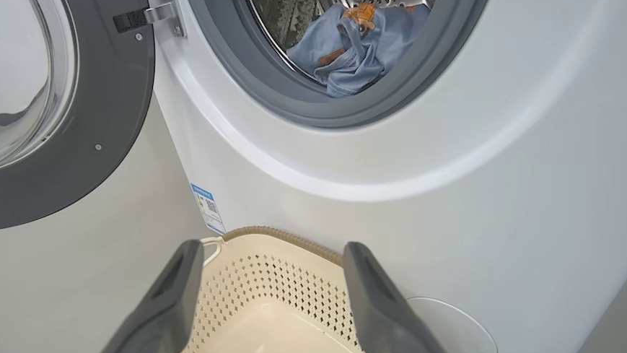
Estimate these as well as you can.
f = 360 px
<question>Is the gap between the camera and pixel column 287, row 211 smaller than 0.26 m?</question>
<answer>No.</answer>
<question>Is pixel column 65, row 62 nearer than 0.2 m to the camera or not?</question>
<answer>No.</answer>
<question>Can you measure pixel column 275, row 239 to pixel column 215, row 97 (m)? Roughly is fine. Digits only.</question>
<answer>0.20</answer>
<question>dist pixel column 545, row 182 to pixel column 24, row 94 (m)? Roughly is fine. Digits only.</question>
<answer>0.48</answer>
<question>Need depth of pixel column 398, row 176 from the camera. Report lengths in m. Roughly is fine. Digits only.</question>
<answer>0.33</answer>
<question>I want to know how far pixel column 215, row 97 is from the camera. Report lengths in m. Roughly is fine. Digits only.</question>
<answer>0.45</answer>
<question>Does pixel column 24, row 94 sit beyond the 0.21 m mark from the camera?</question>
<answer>Yes.</answer>
